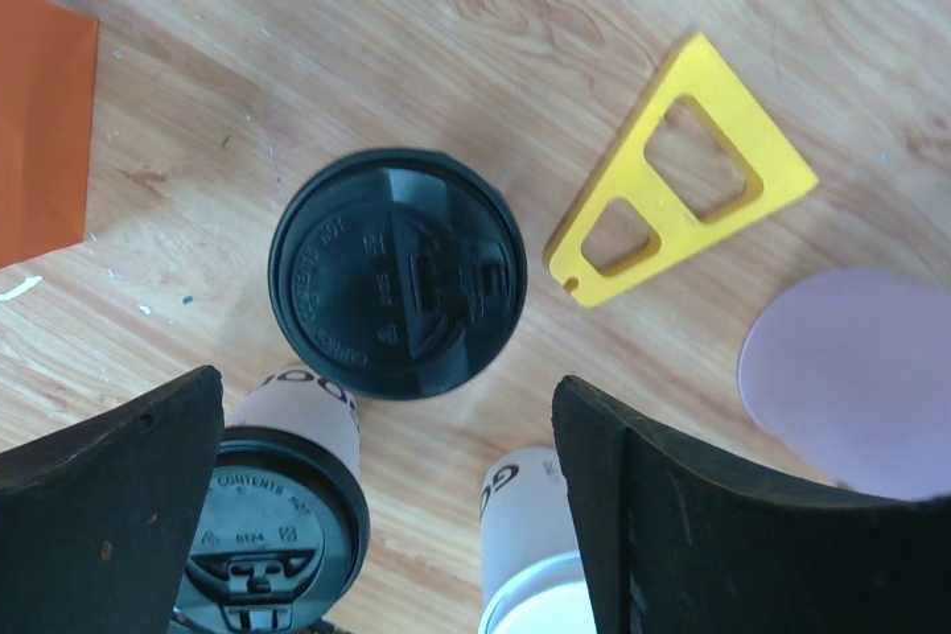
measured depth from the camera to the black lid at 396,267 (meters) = 0.185
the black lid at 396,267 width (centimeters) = 8.6
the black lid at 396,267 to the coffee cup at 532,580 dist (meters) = 0.137
